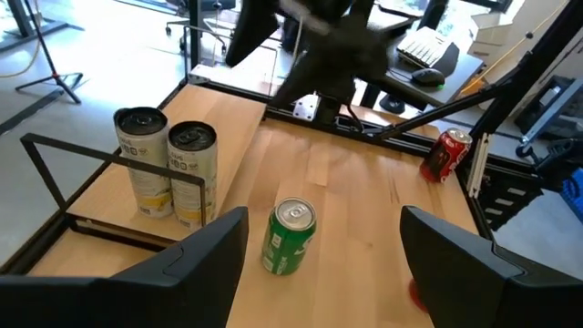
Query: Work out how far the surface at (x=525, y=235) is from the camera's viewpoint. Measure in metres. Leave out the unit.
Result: 1.868
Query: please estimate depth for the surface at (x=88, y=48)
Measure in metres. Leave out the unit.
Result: 2.496
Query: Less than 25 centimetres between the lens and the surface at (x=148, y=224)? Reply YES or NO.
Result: NO
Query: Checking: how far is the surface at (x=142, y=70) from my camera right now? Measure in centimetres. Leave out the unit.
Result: 241.5
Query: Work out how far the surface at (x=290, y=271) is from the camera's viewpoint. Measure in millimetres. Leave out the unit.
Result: 442
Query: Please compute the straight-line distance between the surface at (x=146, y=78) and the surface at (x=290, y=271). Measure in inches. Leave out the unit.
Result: 94.7
